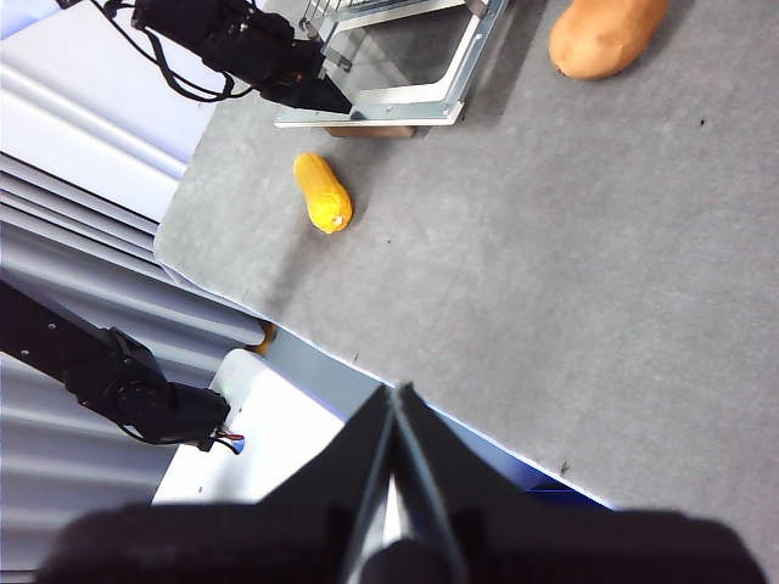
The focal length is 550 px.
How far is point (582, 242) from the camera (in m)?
0.400
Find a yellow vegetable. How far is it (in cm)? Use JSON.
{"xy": [329, 201], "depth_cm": 55.8}
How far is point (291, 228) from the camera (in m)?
0.647
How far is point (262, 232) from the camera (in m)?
0.686
